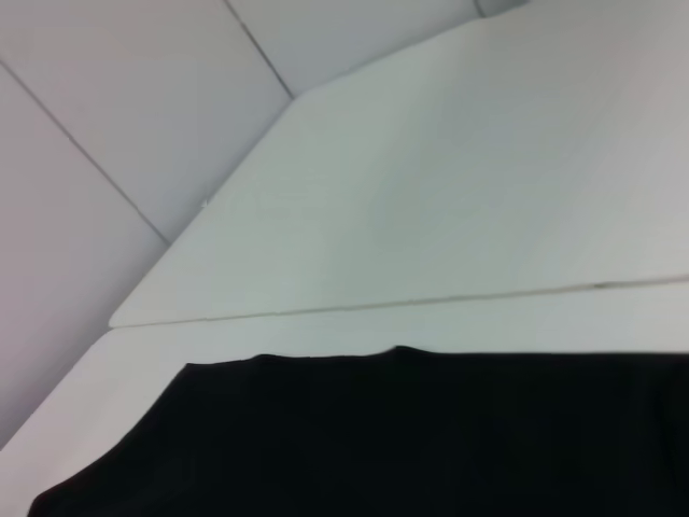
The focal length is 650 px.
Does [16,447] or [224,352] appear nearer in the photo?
[224,352]

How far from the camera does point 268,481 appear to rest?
474 millimetres

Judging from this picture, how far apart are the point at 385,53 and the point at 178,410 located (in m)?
0.725

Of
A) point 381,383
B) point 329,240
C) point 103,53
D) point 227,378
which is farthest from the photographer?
point 103,53

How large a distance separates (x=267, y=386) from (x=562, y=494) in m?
0.293

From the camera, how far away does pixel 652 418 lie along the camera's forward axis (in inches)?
13.54

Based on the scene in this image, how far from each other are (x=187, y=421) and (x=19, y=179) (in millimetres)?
496

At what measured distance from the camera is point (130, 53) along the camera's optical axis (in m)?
1.012

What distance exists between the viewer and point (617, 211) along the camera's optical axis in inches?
19.30

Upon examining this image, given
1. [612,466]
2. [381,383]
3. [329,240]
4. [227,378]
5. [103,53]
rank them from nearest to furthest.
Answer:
[612,466], [381,383], [227,378], [329,240], [103,53]

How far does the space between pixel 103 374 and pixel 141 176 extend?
0.350 metres

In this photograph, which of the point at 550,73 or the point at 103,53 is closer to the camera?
the point at 550,73

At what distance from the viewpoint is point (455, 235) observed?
58.9cm

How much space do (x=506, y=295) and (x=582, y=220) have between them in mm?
86

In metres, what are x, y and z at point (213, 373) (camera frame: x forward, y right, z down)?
(0.634, -0.133, 0.109)

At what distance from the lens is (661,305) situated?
0.402 meters

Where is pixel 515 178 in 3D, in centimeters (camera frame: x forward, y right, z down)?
(60.5, 15.2, -7.6)

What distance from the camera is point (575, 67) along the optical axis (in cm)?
70.1

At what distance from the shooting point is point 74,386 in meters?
0.819

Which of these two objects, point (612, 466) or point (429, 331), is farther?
point (429, 331)

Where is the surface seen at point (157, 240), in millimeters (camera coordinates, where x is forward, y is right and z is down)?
(1038, -306, -31)

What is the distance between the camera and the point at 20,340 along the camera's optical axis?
886mm

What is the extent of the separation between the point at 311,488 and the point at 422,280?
20.2 cm
